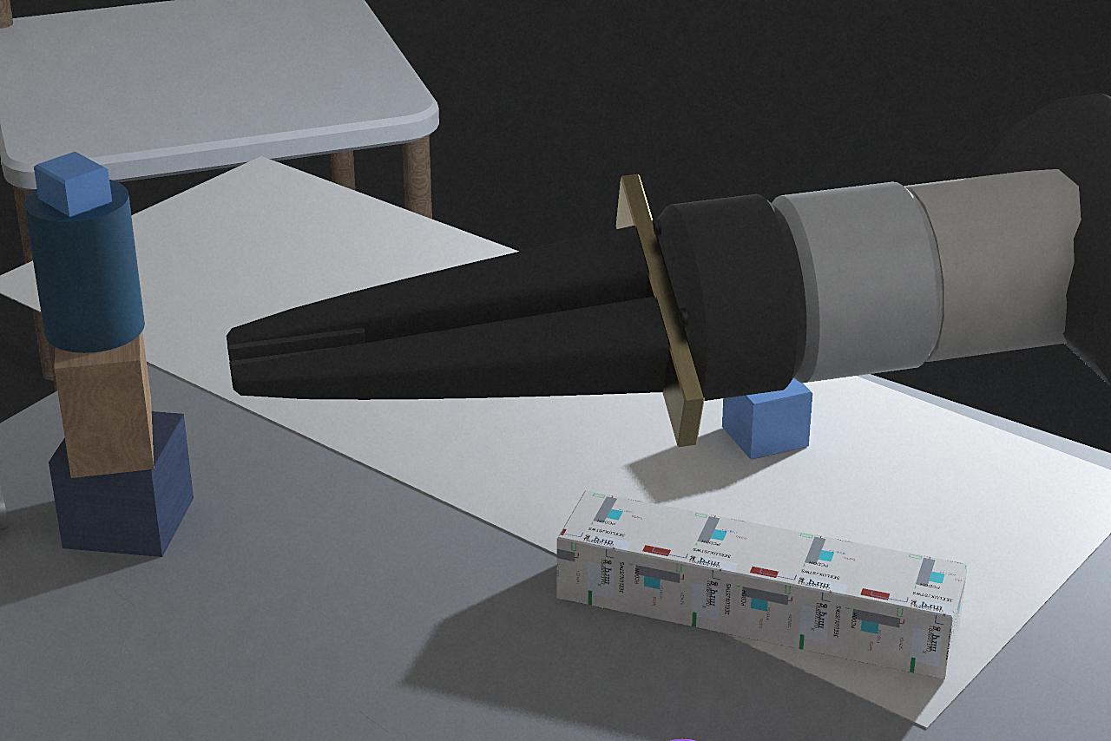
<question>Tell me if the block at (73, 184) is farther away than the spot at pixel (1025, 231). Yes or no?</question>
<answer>yes</answer>
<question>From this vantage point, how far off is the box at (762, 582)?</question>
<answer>around 937 millimetres</answer>
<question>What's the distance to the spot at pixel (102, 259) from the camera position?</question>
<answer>around 942 millimetres</answer>
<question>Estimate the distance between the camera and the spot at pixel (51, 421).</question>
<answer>around 1130 millimetres</answer>
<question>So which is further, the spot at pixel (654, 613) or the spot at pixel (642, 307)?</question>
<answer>the spot at pixel (654, 613)</answer>
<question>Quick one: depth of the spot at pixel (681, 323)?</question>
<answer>around 564 millimetres</answer>
